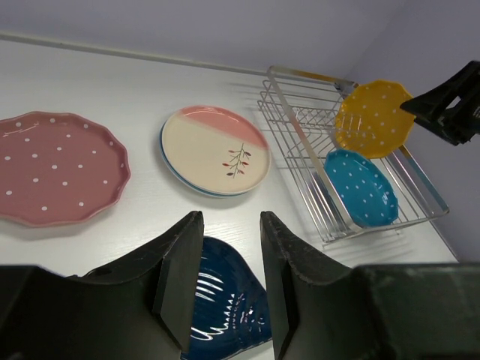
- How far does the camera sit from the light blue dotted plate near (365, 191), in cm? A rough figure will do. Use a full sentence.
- From where the picture was taken, the light blue dotted plate near (365, 191) is about 64cm away.
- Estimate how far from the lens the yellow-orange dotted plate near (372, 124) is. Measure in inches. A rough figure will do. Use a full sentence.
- Measured from the camera, the yellow-orange dotted plate near (372, 124) is 28in away.
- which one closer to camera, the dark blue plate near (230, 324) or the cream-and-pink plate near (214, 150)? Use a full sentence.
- Between the dark blue plate near (230, 324) and the cream-and-pink plate near (214, 150), the one closer to the camera is the dark blue plate.
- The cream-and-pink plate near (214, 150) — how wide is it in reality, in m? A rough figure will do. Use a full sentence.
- From the image, the width of the cream-and-pink plate near (214, 150) is estimated at 0.20m.
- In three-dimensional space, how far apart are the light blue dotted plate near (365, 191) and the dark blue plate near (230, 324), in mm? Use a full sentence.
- The vector from the light blue dotted plate near (365, 191) to the dark blue plate near (230, 324) has a length of 421mm.
